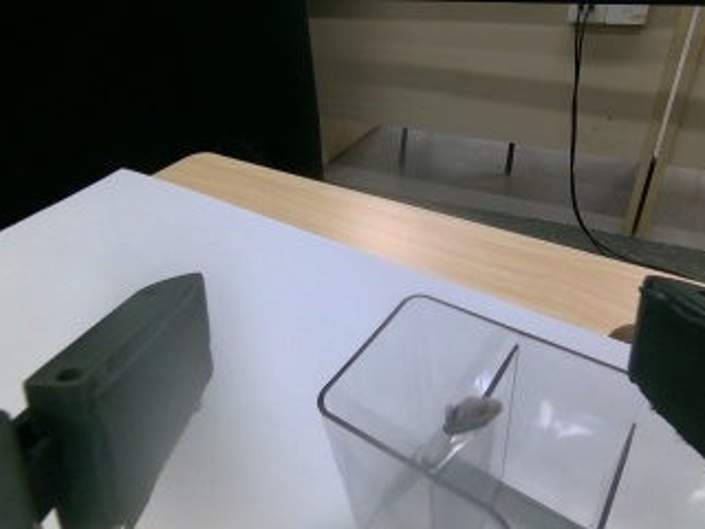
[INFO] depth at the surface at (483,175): 1.78 meters.
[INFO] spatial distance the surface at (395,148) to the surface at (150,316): 2.05 meters.
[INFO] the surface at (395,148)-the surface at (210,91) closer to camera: The surface at (210,91).
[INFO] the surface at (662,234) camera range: 1.39 meters.
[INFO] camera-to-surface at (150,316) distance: 0.08 meters.
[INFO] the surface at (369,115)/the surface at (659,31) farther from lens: The surface at (369,115).
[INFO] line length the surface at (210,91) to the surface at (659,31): 1.09 meters.
